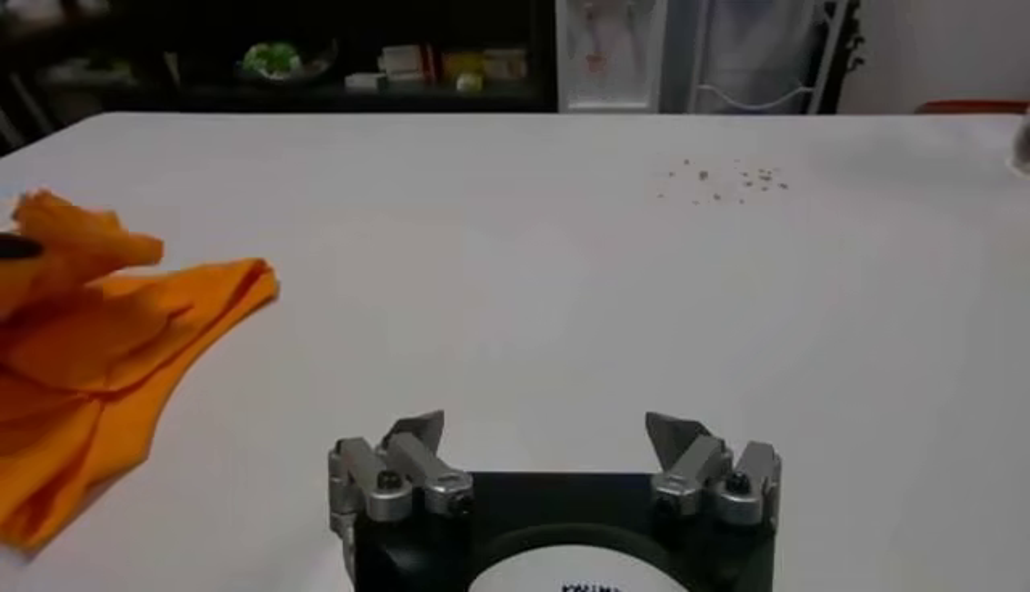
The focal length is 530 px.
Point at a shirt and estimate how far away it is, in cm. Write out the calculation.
Location: (111, 348)
Edges: (55, 535), (151, 237)
Size in pixels = sqrt((151 - 55)^2 + (535 - 237)^2) = 313 px
Actual size ≈ 18.9 cm
Distance from the camera = focal length * actual size / size in pixels = 530 * 18.9 / 313 = 32.0 cm
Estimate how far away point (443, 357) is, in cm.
33.8
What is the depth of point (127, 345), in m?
0.357
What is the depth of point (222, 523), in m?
0.260
